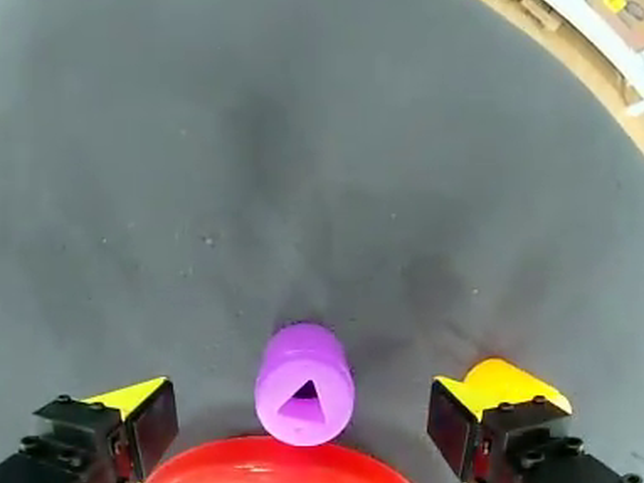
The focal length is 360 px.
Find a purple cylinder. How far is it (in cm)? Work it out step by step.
Location: (303, 381)
Endpoints: (256, 384), (352, 384)
Size in pixels = 352 - 256 = 96 px
Actual size: about 2.8 cm
Depth = focal length * actual size / size in pixels = 360 * 2.8 / 96 = 10.5 cm
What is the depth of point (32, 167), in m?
0.148
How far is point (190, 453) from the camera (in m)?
0.142
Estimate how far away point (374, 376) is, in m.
0.149
